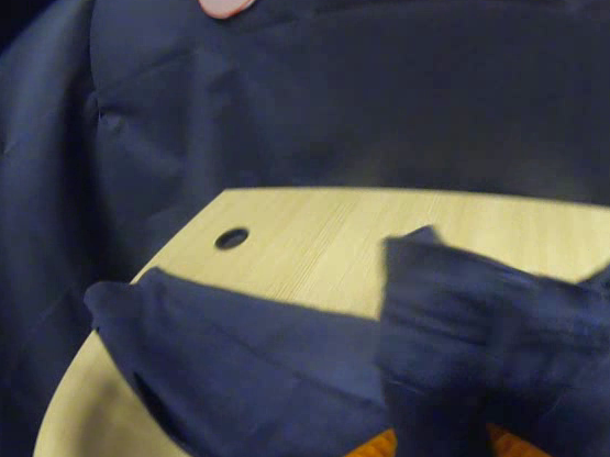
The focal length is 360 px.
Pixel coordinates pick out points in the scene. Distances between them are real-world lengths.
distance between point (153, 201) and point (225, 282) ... 19 in
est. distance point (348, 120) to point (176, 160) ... 17 in
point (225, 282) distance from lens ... 17 in
